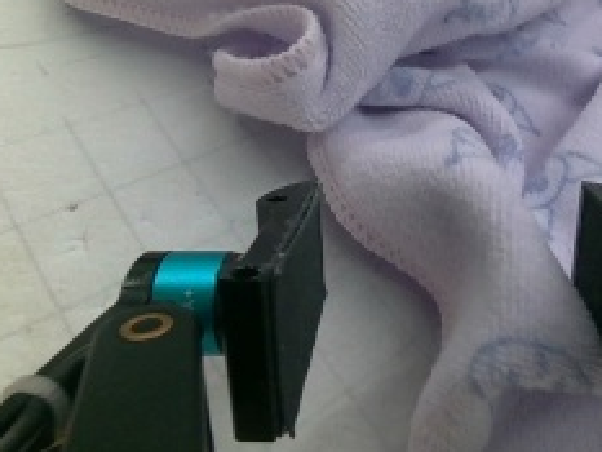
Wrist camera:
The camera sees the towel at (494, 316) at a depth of 0.087 m.
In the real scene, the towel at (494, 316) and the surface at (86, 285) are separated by 0.087 m, point to point.
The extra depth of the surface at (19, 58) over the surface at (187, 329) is 0.093 m.
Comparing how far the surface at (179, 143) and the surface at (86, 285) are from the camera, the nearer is the surface at (86, 285).
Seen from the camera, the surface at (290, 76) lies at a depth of 0.128 m.
